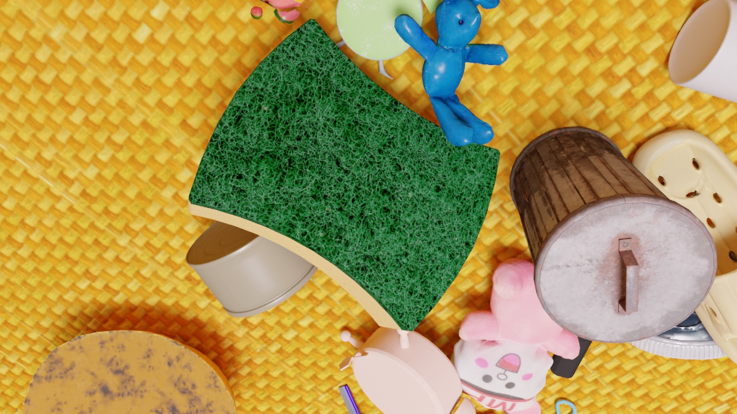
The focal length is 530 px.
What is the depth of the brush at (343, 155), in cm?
49.6
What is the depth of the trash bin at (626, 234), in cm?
48.0
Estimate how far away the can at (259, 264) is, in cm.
56.9
